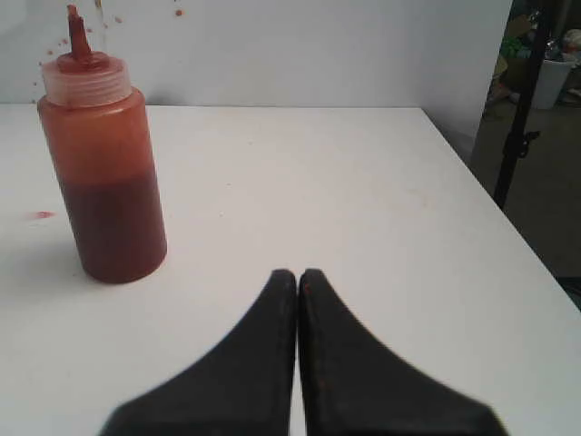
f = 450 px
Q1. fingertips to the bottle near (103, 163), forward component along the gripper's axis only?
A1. About 0.189m.

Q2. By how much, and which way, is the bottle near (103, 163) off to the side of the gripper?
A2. 0.123m left.

